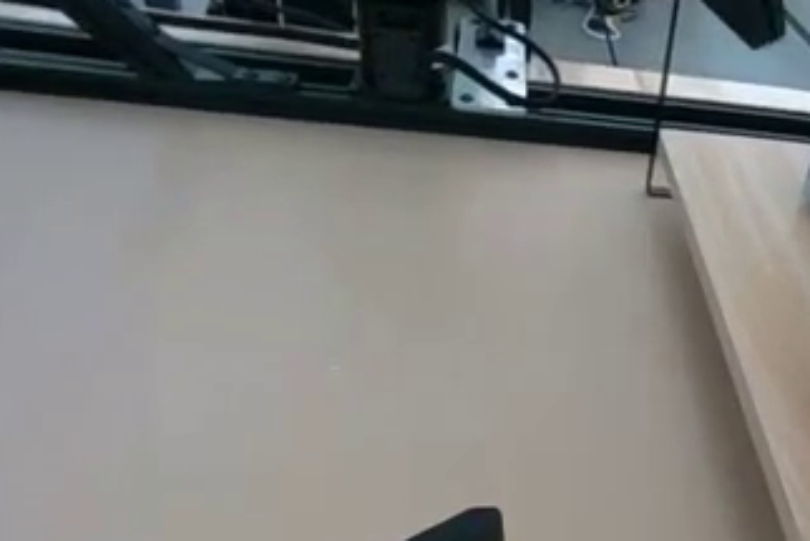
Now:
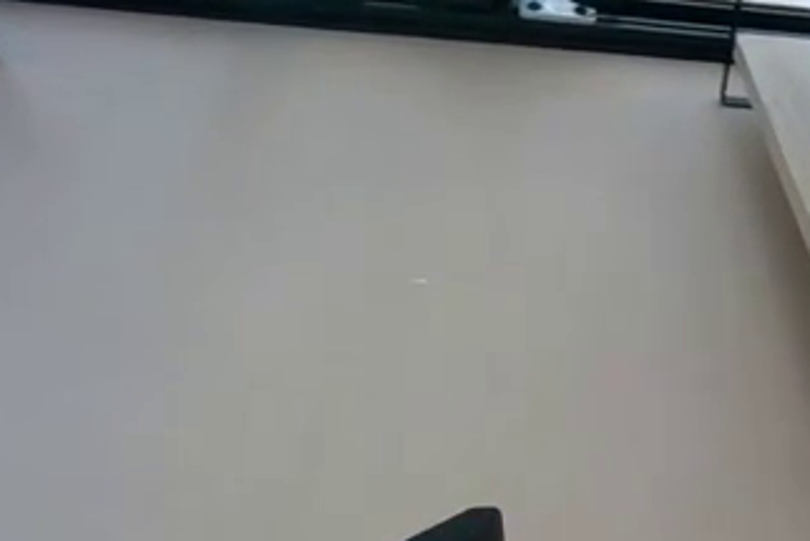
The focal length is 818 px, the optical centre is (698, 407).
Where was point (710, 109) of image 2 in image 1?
[635, 199]
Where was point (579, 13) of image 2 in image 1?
[511, 106]
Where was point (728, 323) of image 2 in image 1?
[643, 411]
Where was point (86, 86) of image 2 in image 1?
[3, 170]
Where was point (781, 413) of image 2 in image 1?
[691, 502]
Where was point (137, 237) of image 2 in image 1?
[43, 324]
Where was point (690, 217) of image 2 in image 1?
[611, 305]
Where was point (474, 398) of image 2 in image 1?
[383, 490]
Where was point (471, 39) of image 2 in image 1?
[404, 127]
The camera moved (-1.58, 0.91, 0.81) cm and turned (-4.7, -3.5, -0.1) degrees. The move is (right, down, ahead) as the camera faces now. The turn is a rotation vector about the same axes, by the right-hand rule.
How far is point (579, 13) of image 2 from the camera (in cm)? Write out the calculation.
In image 1: (511, 106)
Lens distortion: small
Without the rotation = (511, 106) rotated by (4.7, 3.5, 0.1) degrees = (558, 31)
Parallax in x = 558 - 579 = -21 px
Pixels from centre = 558 - 698 = -140 px
Depth = (focal length × move right - pixels from centre × move ahead) / parallax = (818 × (-1.58) - (-140) × 0.81) / (-21) = (-1292.44 - (-113.4)) / (-21) = -1179.04 / (-21) = 56.1 cm
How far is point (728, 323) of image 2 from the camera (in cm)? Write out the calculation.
In image 1: (643, 411)
Lens distortion: small
Without the rotation = (643, 411) rotated by (4.7, 3.5, 0.1) degrees = (693, 344)
Parallax in x = 693 - 728 = -35 px
Pixels from centre = 693 - 698 = -5 px
Depth = (focal length × move right - pixels from centre × move ahead) / parallax = (818 × (-1.58) - (-5) × 0.81) / (-35) = (-1292.44 - (-4.05)) / (-35) = -1288.39 / (-35) = 36.8 cm
